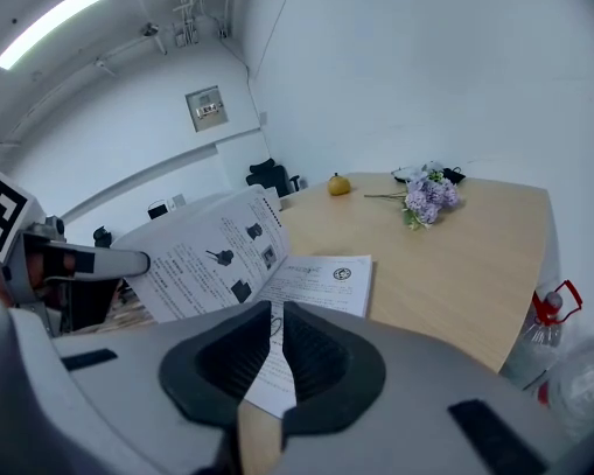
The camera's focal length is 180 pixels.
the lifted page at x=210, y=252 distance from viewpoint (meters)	0.22
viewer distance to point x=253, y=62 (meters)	1.47
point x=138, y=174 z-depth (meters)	1.73
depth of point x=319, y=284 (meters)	0.27
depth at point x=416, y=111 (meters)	0.54
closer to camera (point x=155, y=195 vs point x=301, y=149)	point x=301, y=149
